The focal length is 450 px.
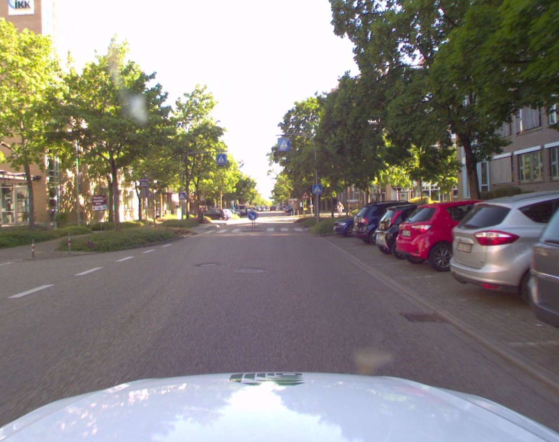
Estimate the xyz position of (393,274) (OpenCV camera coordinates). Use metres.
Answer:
(2.45, 1.12, 9.85)

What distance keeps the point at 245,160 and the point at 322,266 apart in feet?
221

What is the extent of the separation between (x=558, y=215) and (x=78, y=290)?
27.3 feet

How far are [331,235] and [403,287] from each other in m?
14.8

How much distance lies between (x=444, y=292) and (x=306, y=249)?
27.5 feet

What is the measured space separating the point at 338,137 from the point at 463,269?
1189 cm

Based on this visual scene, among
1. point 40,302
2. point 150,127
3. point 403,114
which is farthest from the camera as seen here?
point 150,127

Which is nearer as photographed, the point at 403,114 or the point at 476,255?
the point at 476,255

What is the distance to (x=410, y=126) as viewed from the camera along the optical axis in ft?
49.1

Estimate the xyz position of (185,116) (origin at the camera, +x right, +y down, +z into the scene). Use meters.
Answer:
(-8.72, -9.53, 40.20)

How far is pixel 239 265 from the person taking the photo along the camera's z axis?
1184 cm

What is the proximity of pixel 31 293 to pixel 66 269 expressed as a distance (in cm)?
392

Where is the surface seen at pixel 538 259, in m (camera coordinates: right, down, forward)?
(2.49, 0.36, 4.45)

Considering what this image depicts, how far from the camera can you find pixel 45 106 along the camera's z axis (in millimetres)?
18735

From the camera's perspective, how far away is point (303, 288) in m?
8.40

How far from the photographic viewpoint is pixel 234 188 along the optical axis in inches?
2659

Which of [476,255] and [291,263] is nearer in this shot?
[476,255]

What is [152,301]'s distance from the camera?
7.44 meters

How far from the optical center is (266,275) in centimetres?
1000

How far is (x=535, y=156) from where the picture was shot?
32.0m

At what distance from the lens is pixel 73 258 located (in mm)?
16308

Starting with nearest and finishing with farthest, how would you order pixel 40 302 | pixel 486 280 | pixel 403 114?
1. pixel 486 280
2. pixel 40 302
3. pixel 403 114

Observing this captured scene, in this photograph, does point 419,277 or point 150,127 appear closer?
point 419,277
